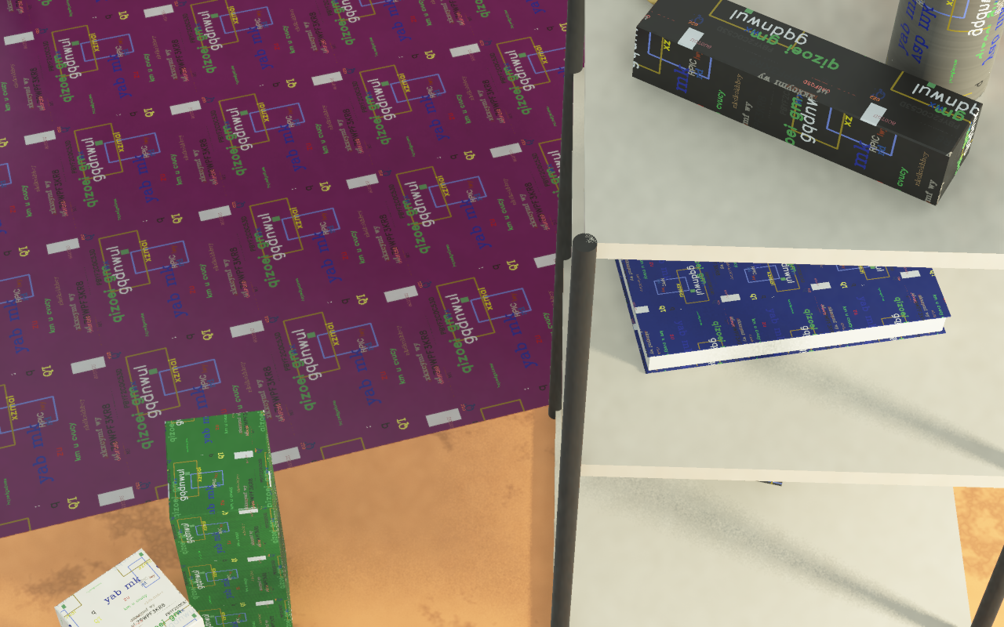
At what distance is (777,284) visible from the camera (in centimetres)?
115.3

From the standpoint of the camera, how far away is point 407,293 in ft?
8.332

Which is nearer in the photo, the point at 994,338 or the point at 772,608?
the point at 994,338

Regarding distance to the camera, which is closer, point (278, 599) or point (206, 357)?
point (278, 599)

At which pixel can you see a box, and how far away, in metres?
(808,92), 0.953 metres

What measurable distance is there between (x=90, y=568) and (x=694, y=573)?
503mm

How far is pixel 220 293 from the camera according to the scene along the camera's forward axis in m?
2.537

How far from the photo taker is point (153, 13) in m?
2.858

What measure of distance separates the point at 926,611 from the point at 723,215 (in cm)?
42.2

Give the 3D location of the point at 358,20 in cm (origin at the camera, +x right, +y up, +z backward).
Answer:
(-21.1, 42.9, -285.2)

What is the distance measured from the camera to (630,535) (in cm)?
129.1

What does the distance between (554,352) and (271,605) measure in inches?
11.71

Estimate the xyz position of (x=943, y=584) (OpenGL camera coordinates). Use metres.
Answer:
(0.288, -0.177, -1.270)

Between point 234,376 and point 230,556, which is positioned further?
point 234,376

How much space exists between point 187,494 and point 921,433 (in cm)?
50.2

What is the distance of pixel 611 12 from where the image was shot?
1040 millimetres

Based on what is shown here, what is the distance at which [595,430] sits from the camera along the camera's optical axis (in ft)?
3.635

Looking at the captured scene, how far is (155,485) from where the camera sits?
92.69 inches
